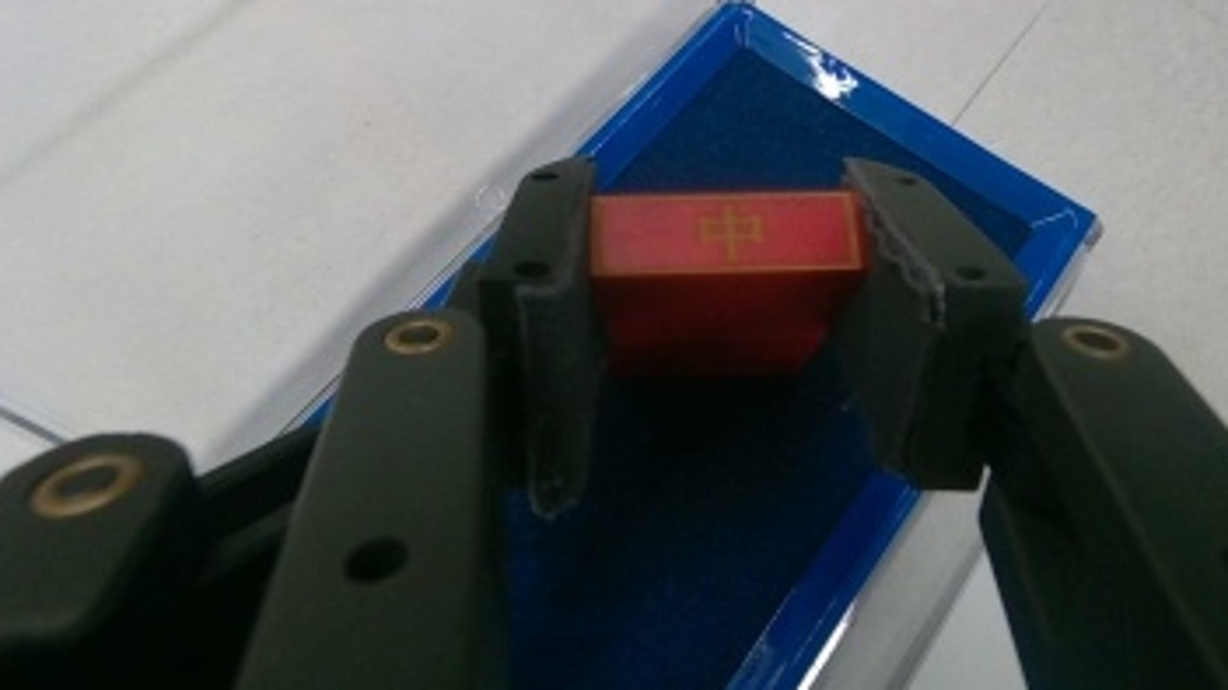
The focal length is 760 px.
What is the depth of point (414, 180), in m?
0.156
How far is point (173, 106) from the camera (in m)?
0.161
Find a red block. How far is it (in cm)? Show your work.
Location: (729, 271)
Edge pixels: (596, 283), (858, 283)
Size in pixels = 858 − 596 = 262 px
True size ≈ 2.9 cm
Depth = focal length × true size / size in pixels = 760 × 2.9 / 262 = 8.4 cm
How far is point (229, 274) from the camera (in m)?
0.146
